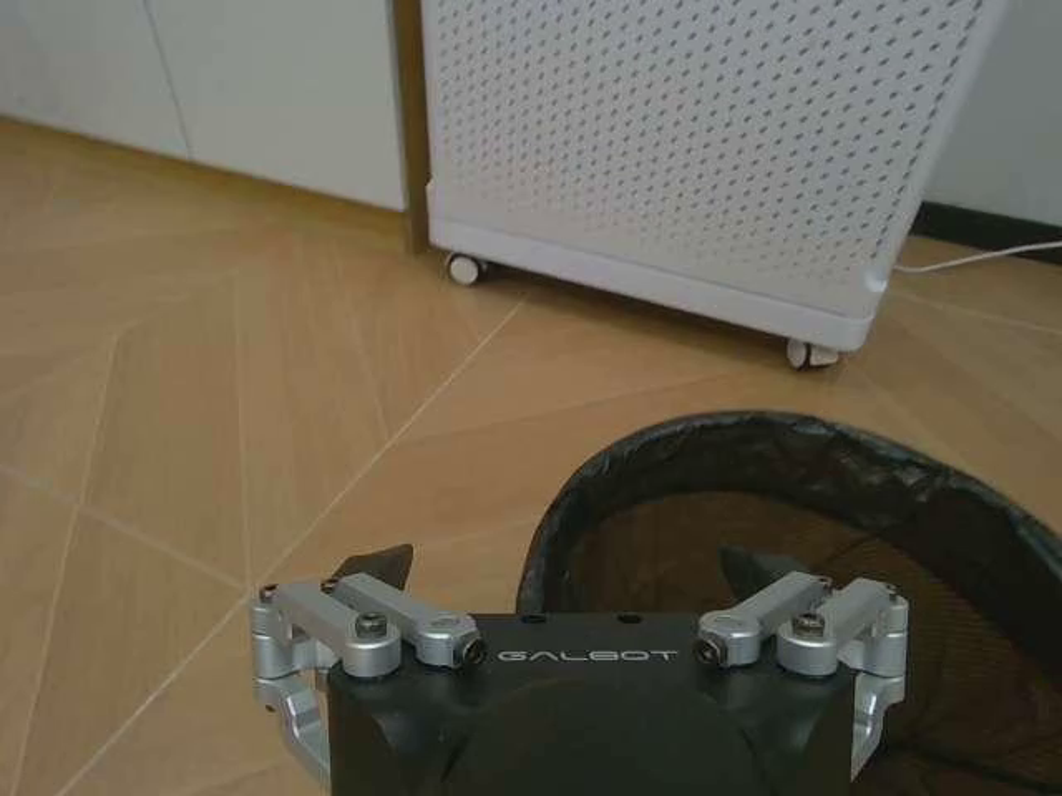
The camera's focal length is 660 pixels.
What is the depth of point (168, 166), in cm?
116.9
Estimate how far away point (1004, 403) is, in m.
0.769
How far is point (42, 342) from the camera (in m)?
0.780
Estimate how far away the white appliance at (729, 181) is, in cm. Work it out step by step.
Real span ≈ 54.9 cm
Opposite edges: (432, 181), (925, 181)
Span in the image = 925 − 432 = 493 px
Depth = focal length × real span ÷ span in the image = 660 × 54.9 ÷ 493 = 73.5 cm
